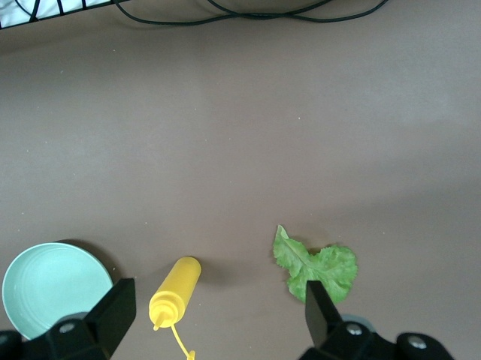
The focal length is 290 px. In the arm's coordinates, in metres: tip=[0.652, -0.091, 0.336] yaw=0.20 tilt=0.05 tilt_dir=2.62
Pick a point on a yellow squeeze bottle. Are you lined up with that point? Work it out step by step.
Yellow squeeze bottle: at (169, 301)
Spot straight below the gripper: (242, 200)
Offset right in the picture ≈ -0.092 m
Offset up in the picture ≈ -0.111 m
Picture right, in the arm's axes = (cos(yaw), sin(yaw)) = (cos(0.20), sin(0.20)) = (0.980, 0.199)
Picture up, in the arm's axes = (-sin(yaw), cos(yaw)) = (-0.199, 0.980)
Move = offset right × picture right + offset up × picture up = -0.092 × (0.980, 0.199) + (-0.111) × (-0.199, 0.980) = (-0.068, -0.127) m
New position = tip + move = (0.652, -0.091) + (-0.068, -0.127) = (0.584, -0.218) m
Distance to move = √((-0.068)² + (-0.127)²) = 0.144 m
Lined up (within 0.02 m)? 0.144 ≥ 0.02, so no
